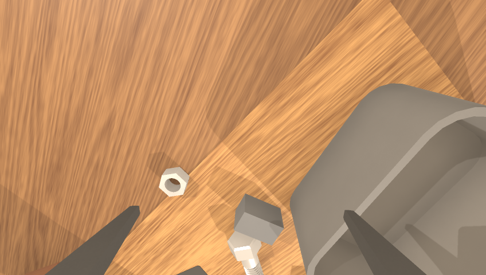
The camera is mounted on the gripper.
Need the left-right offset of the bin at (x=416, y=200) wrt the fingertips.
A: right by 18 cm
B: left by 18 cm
A
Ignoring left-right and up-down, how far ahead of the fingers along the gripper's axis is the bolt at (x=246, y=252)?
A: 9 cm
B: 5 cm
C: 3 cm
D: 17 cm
A
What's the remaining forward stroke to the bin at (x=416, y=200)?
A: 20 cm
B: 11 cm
B
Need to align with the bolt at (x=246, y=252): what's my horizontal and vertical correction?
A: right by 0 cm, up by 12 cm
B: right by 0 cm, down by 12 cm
B
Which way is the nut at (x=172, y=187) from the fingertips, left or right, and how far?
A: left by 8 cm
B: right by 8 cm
A
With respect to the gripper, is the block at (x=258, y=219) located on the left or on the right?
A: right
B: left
A
